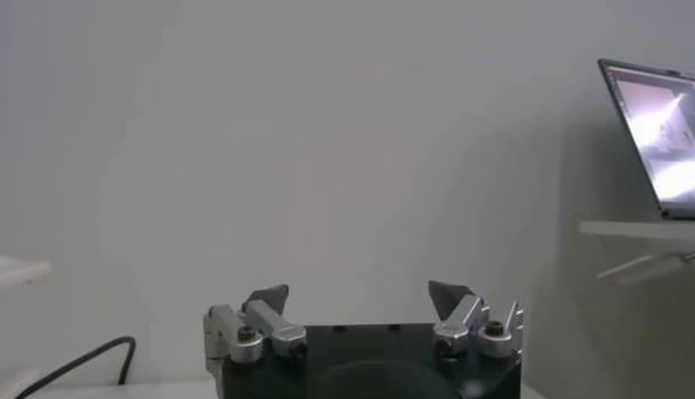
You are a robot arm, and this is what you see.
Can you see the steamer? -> No
